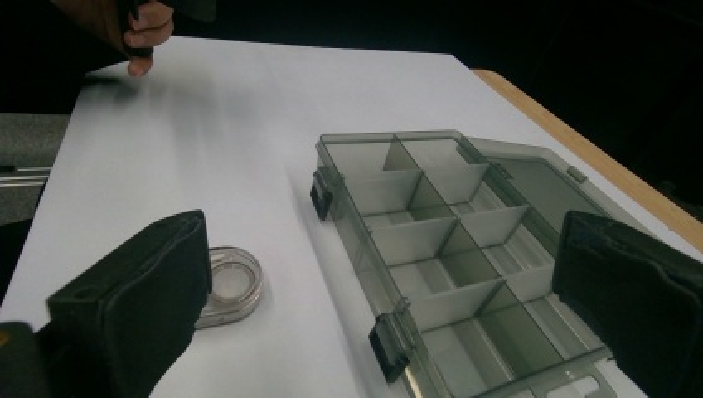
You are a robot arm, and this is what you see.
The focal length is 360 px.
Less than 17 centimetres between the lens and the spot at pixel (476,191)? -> No.
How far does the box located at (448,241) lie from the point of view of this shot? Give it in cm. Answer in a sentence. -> The box located at (448,241) has a depth from the camera of 24.0 centimetres.
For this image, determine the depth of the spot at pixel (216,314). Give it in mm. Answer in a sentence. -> In camera coordinates, the spot at pixel (216,314) has a depth of 185 millimetres.
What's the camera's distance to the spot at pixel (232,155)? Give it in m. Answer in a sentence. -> Measured from the camera, the spot at pixel (232,155) is 0.302 metres away.
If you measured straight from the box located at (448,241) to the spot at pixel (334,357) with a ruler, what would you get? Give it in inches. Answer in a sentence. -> The distance of the box located at (448,241) from the spot at pixel (334,357) is about 4.1 inches.
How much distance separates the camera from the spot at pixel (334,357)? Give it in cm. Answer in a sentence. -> In camera coordinates, the spot at pixel (334,357) has a depth of 19.2 centimetres.
